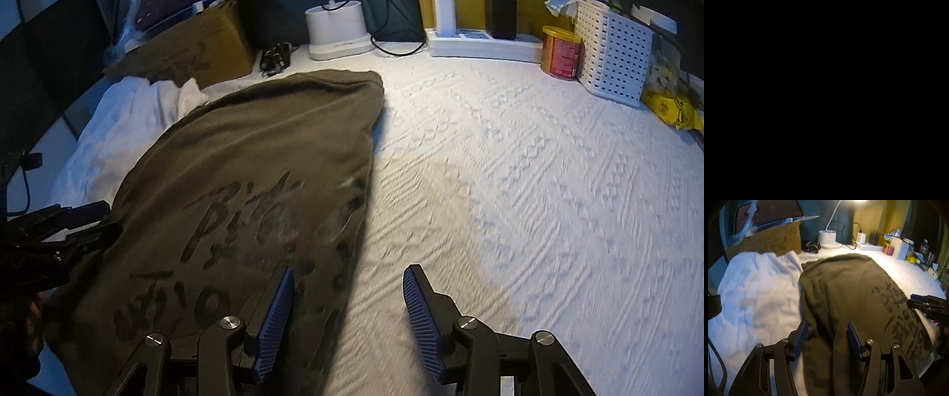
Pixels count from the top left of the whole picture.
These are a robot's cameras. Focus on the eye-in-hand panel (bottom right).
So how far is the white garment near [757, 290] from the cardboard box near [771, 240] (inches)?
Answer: Around 7.3 in, point to point.
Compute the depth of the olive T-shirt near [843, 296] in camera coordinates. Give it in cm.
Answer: That's 15.4 cm.
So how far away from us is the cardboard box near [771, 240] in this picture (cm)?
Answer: The camera is 20.7 cm from the cardboard box near [771, 240].
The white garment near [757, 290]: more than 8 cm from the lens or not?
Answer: yes
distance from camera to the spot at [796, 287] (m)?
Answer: 0.175 m or so.
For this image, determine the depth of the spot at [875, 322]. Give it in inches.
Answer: Its depth is about 5.0 in.
